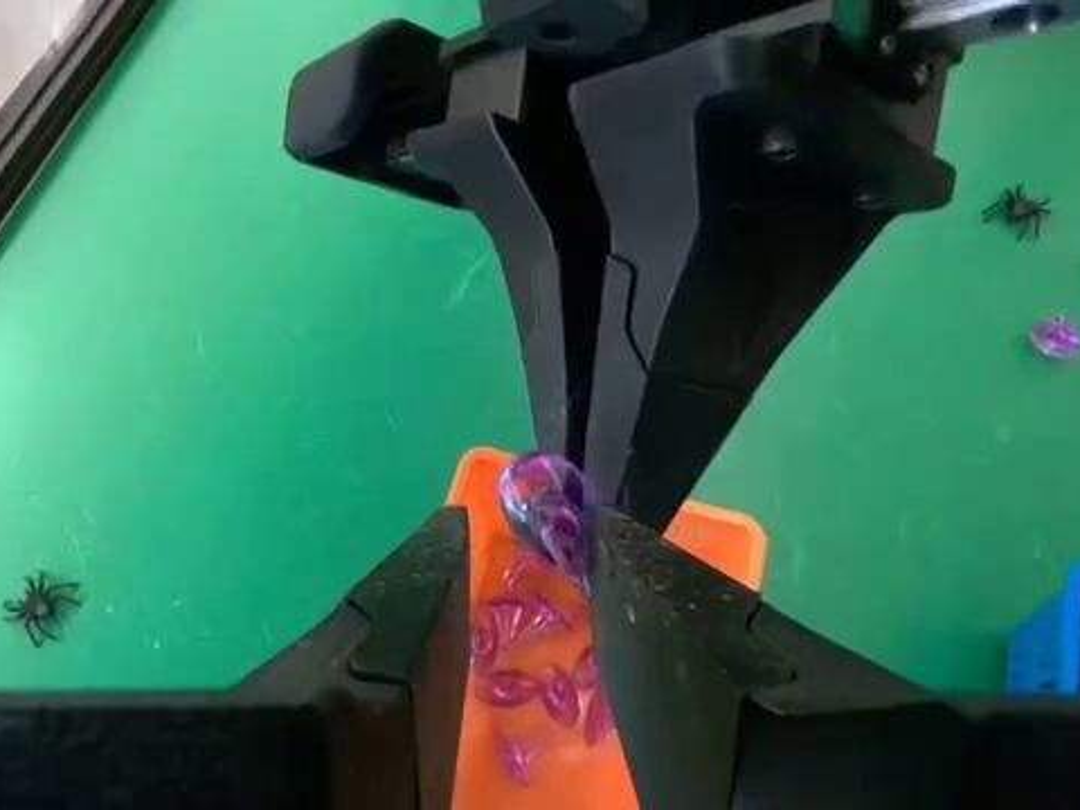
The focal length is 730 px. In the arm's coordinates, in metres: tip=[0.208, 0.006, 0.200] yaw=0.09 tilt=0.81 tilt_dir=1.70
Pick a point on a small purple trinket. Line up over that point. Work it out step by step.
Small purple trinket: at (541, 500)
Where the gripper would land: (514, 682)
Offset right in the picture ≈ 0.003 m
Offset up in the picture ≈ 0.009 m
Picture right, in the arm's axes = (cos(yaw), sin(yaw)) = (cos(0.09), sin(0.09)) = (0.996, 0.090)
Picture up, in the arm's axes = (-sin(yaw), cos(yaw)) = (-0.090, 0.996)
Move = offset right · picture right + offset up · picture up = 0.003 · (0.996, 0.090) + 0.009 · (-0.090, 0.996) = (0.002, 0.009) m
Target = tip + move = (0.208, 0.006) + (0.002, 0.009) = (0.210, 0.015) m
Distance to move = √(0.002² + 0.009²) = 0.009 m
Lined up already (within 0.02 m)? 0.009 < 0.02, so yes
